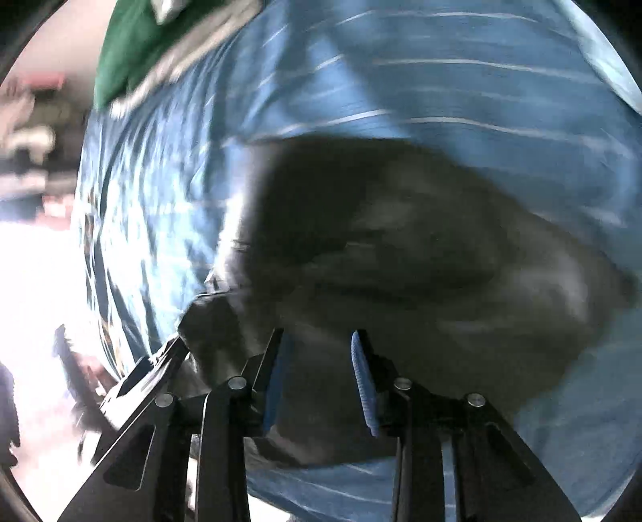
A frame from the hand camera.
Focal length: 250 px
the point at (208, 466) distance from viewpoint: 4.3 cm
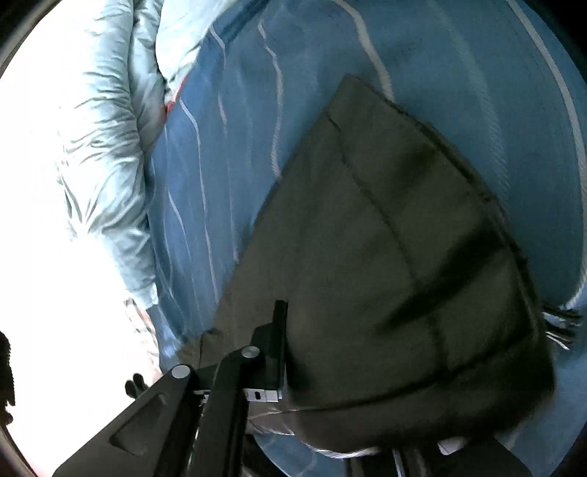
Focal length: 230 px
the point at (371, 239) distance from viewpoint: 8.2 cm
